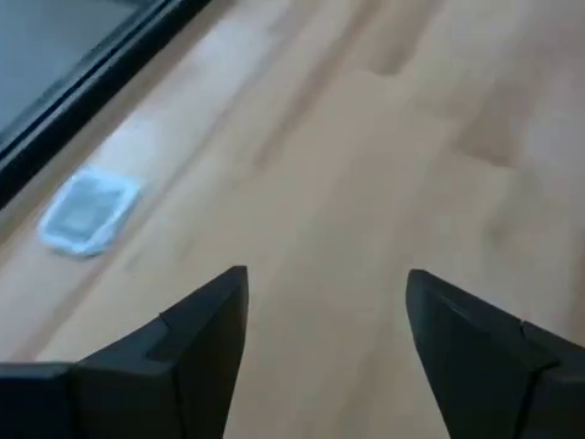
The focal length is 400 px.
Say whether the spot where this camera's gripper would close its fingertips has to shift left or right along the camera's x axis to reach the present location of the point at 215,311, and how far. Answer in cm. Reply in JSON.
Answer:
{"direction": "left", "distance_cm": 2.7}

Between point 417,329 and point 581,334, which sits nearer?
point 417,329

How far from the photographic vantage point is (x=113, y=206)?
255mm

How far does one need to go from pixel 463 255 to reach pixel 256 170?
0.441ft

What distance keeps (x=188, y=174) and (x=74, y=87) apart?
126 mm

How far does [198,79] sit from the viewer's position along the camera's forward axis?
30.7cm

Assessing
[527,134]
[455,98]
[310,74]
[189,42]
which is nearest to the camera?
[527,134]

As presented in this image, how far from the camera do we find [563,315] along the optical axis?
0.188m

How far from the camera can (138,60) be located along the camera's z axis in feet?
1.043

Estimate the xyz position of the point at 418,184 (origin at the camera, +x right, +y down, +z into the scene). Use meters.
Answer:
(0.076, -0.021, 0.235)

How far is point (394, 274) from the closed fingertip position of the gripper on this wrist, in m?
0.110

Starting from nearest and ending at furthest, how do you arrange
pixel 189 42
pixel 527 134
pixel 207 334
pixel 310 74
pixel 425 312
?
pixel 207 334
pixel 425 312
pixel 527 134
pixel 310 74
pixel 189 42

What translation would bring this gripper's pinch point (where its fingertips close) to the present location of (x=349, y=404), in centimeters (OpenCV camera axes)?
(1.5, 6.6, 7.3)

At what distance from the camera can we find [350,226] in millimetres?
227

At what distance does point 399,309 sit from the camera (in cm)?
20.0

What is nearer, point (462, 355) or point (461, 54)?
point (462, 355)

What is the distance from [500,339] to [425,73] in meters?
0.253

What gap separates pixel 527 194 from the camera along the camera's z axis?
222 mm

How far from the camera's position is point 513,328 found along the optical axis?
7.1cm

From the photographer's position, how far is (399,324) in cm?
19.6

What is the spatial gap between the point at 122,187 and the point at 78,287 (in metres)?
0.070

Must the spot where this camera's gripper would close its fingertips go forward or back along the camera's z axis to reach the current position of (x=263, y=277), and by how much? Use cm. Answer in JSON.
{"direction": "forward", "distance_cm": 11.0}

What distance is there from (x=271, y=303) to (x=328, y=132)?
0.397 feet

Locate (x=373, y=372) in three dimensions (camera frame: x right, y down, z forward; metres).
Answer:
(0.039, 0.073, 0.187)

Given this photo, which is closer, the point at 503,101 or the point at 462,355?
the point at 462,355

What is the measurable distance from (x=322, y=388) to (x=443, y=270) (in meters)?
0.087

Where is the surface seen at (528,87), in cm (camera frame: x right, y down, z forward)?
(15.9, -8.9, 26.1)
